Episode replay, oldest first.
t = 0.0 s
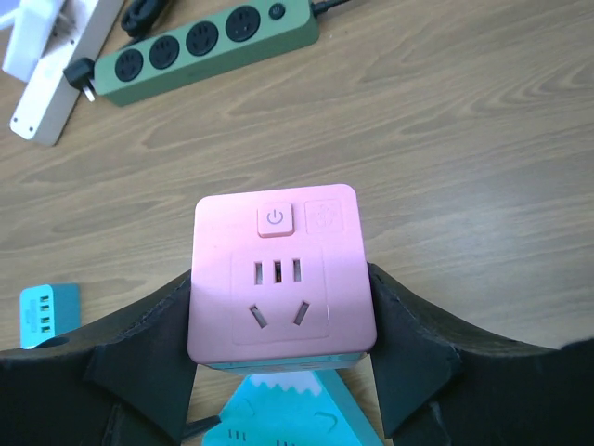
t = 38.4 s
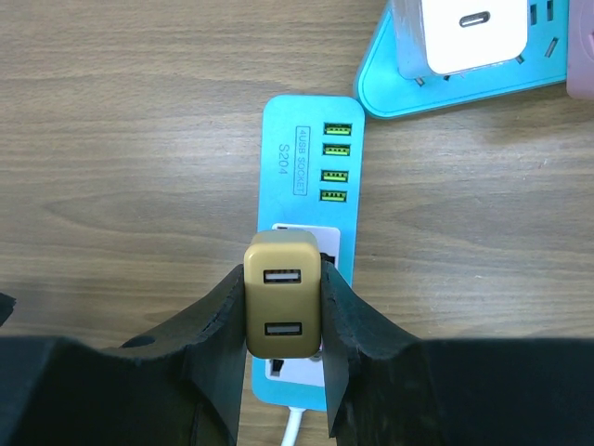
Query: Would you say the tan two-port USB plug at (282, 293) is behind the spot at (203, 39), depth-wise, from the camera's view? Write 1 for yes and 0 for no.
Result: 0
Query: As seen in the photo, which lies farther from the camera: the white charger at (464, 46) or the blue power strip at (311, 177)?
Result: The blue power strip, by depth.
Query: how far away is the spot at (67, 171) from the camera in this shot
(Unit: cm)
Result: 22.6 cm, roughly.
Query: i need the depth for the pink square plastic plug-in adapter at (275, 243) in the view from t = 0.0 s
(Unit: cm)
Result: It's roughly 12.4 cm from the lens.
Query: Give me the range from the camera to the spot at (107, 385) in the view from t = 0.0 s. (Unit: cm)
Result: 7.1 cm or so.
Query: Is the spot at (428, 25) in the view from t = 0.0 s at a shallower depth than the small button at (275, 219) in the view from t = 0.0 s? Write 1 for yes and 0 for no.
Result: 0
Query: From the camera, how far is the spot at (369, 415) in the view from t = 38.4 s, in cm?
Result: Around 3.0 cm.
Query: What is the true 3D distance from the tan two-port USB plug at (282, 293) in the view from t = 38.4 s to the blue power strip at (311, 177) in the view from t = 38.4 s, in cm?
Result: approx 7.8 cm
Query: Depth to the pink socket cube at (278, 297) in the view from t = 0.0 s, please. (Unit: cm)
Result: 11.8 cm or so.
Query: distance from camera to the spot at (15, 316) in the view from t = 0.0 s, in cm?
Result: Around 43.1 cm.
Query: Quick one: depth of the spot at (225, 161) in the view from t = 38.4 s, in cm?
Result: Around 21.2 cm.
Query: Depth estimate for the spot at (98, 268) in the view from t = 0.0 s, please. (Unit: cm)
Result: It's about 40.1 cm away.
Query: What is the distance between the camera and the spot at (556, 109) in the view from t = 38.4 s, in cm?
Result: Roughly 18.5 cm.
